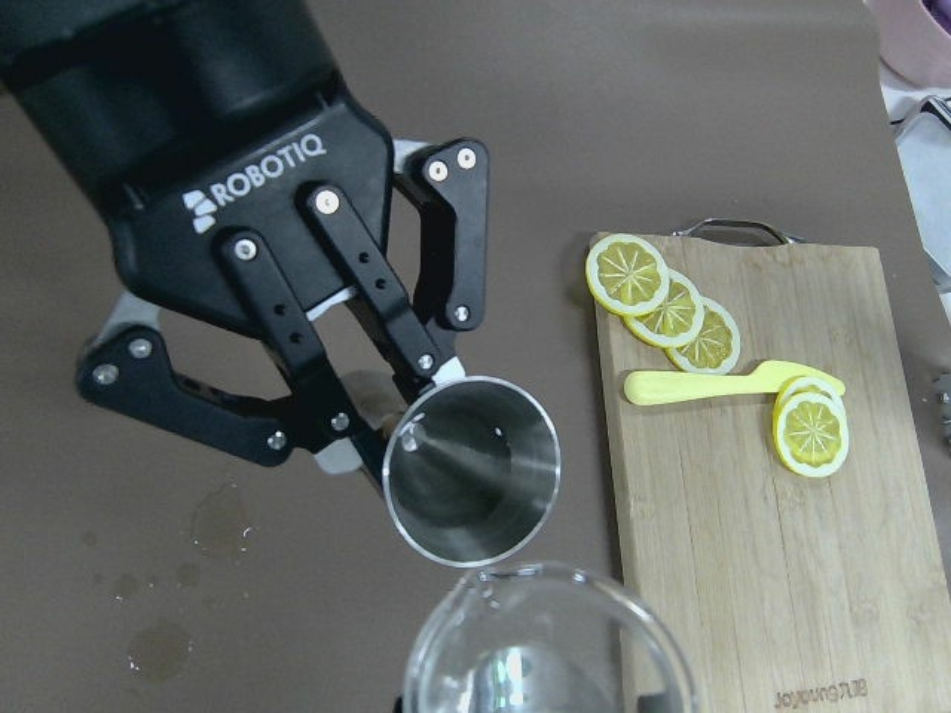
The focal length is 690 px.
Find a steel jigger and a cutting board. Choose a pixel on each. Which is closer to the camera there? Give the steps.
Steel jigger: pixel (474, 471), depth ≈ 19.3 cm
Cutting board: pixel (743, 594), depth ≈ 43.0 cm
Comparison: 19.3 < 43.0
Closer: steel jigger
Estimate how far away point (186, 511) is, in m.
0.373
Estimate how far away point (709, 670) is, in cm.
41.2
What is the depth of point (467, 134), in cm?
47.9
